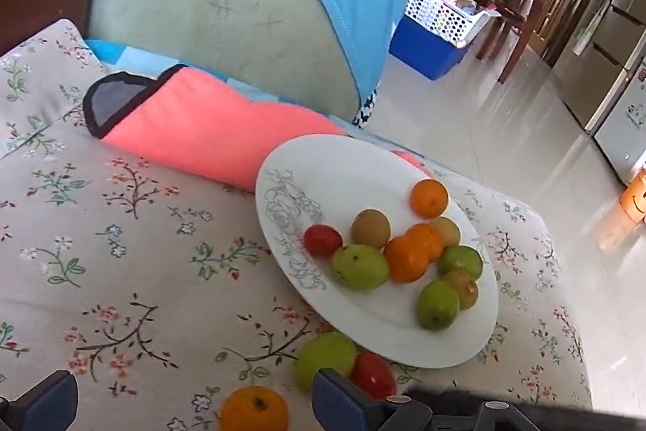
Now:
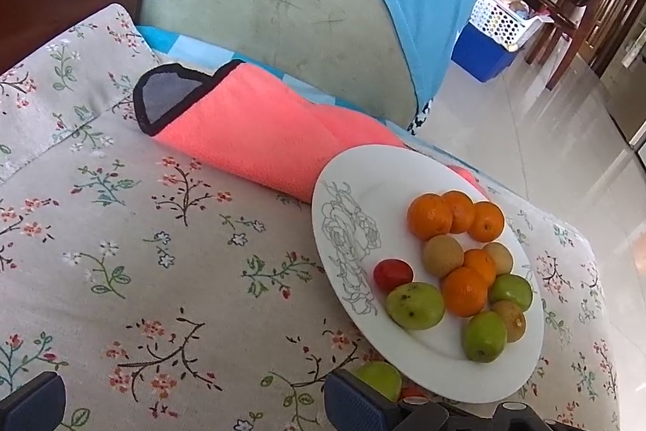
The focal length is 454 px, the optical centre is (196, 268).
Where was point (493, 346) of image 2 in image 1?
[446, 312]
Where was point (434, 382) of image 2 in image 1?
[388, 350]
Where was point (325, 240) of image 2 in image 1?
[270, 222]
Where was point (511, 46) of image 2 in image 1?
[459, 43]
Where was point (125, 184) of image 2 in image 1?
[77, 184]
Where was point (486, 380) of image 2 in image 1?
[442, 346]
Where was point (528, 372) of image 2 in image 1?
[485, 338]
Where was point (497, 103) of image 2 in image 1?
[448, 100]
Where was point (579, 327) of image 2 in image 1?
[536, 295]
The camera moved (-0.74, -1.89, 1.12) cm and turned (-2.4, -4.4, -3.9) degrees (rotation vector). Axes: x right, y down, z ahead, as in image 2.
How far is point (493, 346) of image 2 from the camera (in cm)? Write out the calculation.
Same point in image 1: (446, 312)
Lens distortion: too large to triangulate
Estimated depth ≈ 22.8 cm
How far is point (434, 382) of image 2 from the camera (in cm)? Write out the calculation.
Same point in image 1: (388, 350)
Lens distortion: too large to triangulate
Estimated depth ≈ 22.0 cm
